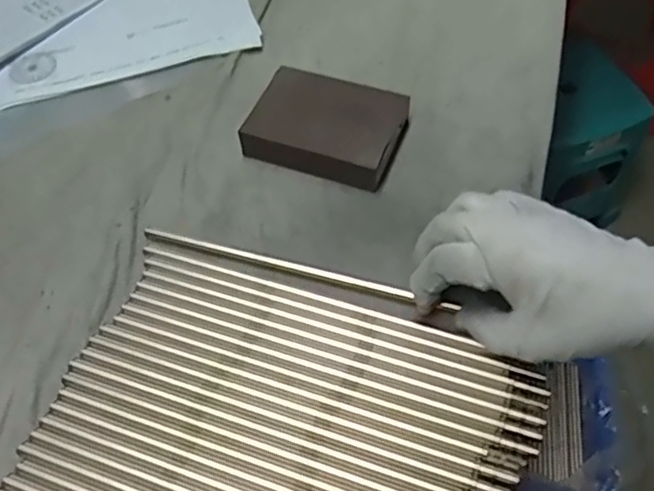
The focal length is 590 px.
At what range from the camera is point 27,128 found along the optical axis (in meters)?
0.428

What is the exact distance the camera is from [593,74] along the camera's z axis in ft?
3.510

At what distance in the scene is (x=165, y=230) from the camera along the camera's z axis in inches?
14.56

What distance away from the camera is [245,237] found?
1.202ft

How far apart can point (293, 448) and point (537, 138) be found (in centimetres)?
26.0

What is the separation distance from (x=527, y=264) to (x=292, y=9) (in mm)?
323

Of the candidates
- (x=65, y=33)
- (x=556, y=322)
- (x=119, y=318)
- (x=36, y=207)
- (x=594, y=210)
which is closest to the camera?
(x=556, y=322)

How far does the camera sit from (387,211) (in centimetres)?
37.8

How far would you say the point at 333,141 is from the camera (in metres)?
0.376

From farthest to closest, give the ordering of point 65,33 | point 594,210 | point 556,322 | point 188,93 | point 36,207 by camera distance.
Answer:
point 594,210 → point 65,33 → point 188,93 → point 36,207 → point 556,322

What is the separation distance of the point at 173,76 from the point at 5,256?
179 millimetres

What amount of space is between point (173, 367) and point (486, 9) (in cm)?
37.4

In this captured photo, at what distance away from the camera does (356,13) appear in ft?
1.618

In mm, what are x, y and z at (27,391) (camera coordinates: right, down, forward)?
(-162, 79, 317)

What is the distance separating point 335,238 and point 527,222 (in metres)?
0.120

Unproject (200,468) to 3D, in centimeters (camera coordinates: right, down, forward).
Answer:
(-6.2, 11.0, 28.9)

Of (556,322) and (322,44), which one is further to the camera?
(322,44)

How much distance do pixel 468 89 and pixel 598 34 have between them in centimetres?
128.8

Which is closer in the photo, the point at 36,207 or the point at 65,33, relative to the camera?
the point at 36,207

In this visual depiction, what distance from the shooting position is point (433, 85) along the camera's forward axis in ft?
1.442

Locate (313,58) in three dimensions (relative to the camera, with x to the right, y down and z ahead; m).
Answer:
(-0.010, -0.147, 0.463)

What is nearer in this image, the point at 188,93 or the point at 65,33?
the point at 188,93

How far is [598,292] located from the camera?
0.264 metres
